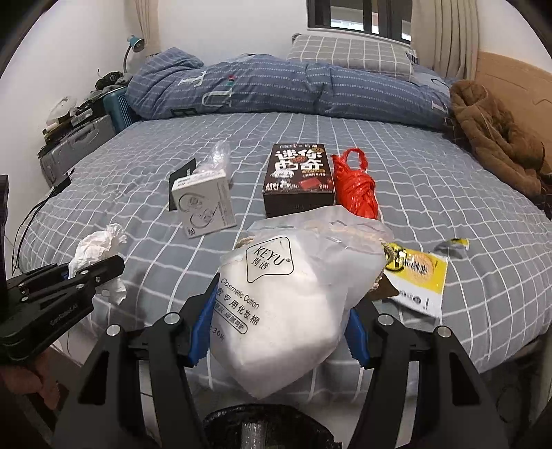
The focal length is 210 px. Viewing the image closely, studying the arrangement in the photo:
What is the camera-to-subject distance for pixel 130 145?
62.1cm

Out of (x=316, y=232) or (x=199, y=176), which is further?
(x=199, y=176)

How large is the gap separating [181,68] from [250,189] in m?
1.042

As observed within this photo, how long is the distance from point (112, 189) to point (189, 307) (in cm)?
46.0

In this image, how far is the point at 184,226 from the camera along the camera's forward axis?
25.1 cm

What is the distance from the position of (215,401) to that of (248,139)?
559 millimetres

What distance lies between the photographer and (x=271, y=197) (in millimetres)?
264

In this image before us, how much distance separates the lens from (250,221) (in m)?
0.282

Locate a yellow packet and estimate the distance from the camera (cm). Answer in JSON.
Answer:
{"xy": [417, 276], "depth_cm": 20.1}

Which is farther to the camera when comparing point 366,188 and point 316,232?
point 366,188

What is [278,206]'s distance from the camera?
273mm

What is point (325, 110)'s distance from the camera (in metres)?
0.733

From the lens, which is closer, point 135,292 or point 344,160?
point 135,292

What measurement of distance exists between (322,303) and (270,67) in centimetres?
87.6

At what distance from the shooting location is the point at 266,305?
8.8cm

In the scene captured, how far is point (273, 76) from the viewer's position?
0.670 meters

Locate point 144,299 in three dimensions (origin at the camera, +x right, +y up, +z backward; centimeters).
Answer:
(-15.1, -8.2, -18.9)

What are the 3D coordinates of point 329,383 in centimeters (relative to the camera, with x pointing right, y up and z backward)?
(4.4, -14.4, -15.1)
